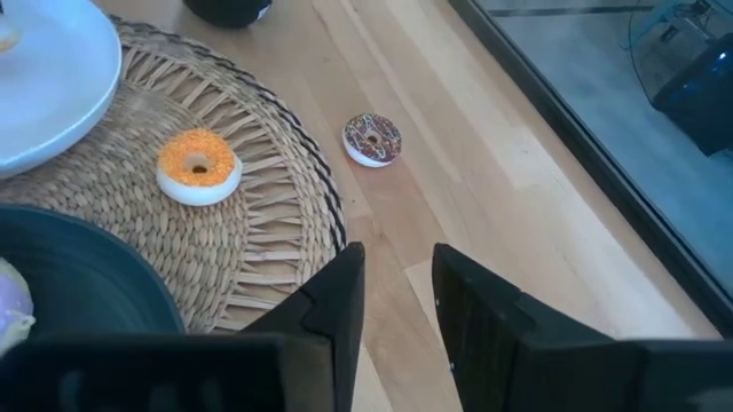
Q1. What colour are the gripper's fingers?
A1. Black

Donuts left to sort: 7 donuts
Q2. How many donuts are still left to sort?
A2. 7 donuts

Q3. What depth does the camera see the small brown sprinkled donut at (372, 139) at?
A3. 0.300 m

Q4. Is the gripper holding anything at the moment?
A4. No, the gripper's fingers are open with nothing between them.

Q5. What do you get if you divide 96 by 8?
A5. Dividing 96 by 8 gives 12.

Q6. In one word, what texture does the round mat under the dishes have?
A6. Woven

